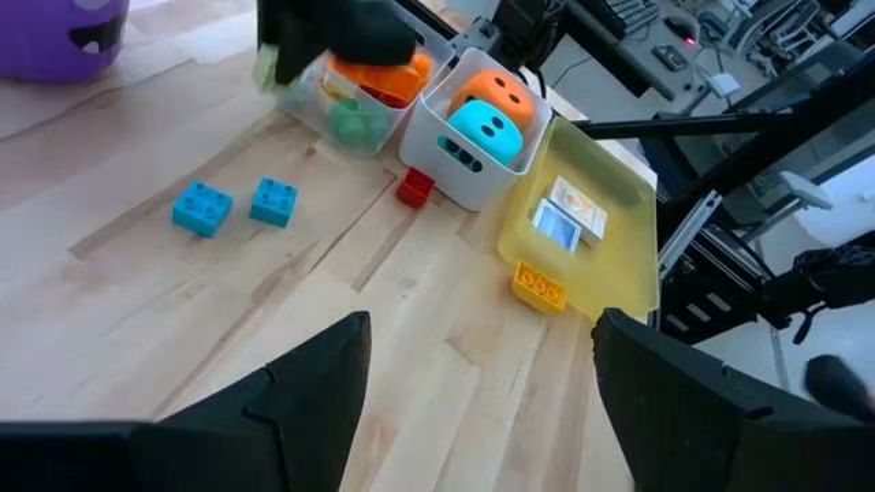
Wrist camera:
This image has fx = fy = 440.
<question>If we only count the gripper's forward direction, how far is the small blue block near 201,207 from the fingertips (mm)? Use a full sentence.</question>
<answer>Looking down the gripper's axis, the fingertips are behind the small blue block near 201,207 by 233 mm.</answer>
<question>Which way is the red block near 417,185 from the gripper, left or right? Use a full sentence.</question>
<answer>To center on the red block near 417,185, the arm must translate left.</answer>
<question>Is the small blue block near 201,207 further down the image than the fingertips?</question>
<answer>No.</answer>
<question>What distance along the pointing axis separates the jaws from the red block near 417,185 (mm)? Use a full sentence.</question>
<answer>Along the gripper's pointing direction, the red block near 417,185 lies ahead of the fingertips by 368 mm.</answer>
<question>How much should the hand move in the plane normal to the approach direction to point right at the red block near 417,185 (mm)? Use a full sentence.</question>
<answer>Aligning the claw with the red block near 417,185 in the gripper's own frame takes 37 mm left and 40 mm down.</answer>
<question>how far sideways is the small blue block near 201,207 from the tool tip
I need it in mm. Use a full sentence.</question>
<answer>The arm's lateral step to align the jaws with the small blue block near 201,207 is 195 mm left.</answer>
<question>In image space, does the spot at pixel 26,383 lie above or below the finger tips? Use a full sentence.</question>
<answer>In the image, the spot at pixel 26,383 is below the finger tips.</answer>
